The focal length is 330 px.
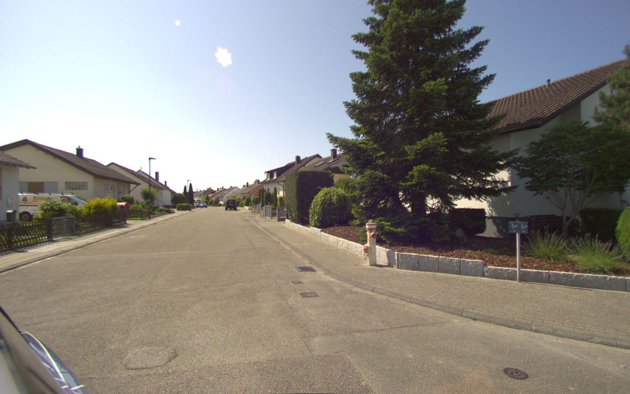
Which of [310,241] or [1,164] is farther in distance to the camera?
[1,164]

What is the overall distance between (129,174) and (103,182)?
20551 millimetres

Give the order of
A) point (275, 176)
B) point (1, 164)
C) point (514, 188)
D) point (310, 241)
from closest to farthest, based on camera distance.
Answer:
point (514, 188) → point (310, 241) → point (1, 164) → point (275, 176)

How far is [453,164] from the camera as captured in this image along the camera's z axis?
367 inches

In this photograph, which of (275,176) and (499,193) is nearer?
(499,193)

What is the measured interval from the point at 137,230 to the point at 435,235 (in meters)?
16.4

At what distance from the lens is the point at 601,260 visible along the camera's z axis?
18.9ft

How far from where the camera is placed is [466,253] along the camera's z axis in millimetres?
7371

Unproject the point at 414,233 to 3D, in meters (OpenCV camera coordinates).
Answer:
(2.87, 1.01, 8.97)

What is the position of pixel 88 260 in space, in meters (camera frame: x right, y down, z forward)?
(-5.91, 1.67, 8.74)

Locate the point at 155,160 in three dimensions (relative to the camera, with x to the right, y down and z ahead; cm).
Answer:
(-1310, -290, 2777)

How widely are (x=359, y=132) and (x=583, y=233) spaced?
772cm

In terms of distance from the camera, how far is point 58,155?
29.4 metres

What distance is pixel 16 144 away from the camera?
2758 cm

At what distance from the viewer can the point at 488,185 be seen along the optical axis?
10273mm

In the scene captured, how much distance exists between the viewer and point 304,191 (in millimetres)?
16961

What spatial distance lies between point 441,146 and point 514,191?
10.2 feet

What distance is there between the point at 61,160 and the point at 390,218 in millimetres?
30536

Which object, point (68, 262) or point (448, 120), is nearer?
point (68, 262)

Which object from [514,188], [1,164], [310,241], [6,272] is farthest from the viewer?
[1,164]

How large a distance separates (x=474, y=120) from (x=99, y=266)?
1163 cm

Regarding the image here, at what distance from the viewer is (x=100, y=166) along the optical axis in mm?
39496

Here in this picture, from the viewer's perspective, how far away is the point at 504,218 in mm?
11710
